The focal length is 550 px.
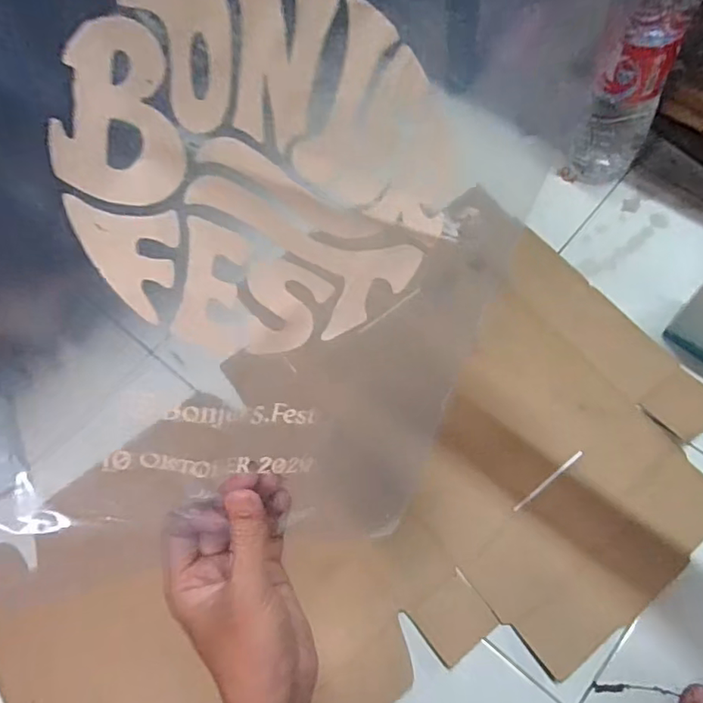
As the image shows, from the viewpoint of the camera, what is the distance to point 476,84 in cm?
79.4

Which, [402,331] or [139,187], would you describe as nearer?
[139,187]

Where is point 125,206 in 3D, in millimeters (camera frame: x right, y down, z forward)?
(-91, -58, 248)

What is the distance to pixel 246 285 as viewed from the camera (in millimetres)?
273

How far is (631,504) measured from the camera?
54.7 centimetres

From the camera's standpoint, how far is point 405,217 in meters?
0.27

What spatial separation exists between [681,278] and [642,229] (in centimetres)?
8.6

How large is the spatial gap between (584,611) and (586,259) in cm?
41.8

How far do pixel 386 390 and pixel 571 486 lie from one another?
0.23 meters

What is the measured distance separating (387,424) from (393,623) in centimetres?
20.9

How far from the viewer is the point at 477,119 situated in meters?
0.81

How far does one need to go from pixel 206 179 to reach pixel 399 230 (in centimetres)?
8.9

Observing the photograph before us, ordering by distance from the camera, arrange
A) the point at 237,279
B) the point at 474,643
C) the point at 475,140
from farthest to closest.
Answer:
the point at 475,140, the point at 474,643, the point at 237,279

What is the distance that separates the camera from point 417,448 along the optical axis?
0.60 metres

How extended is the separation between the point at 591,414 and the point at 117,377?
553 mm

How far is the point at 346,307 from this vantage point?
296 mm

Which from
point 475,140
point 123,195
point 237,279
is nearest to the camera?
point 123,195

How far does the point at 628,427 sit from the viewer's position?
0.58 meters

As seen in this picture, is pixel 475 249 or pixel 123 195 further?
pixel 475 249

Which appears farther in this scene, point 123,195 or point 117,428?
point 117,428

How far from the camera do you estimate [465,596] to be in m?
0.53

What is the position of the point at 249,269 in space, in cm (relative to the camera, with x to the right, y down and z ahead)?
(-4.6, -3.7, 27.2)

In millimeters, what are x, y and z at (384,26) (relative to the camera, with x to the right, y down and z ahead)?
(15, -127, 230)
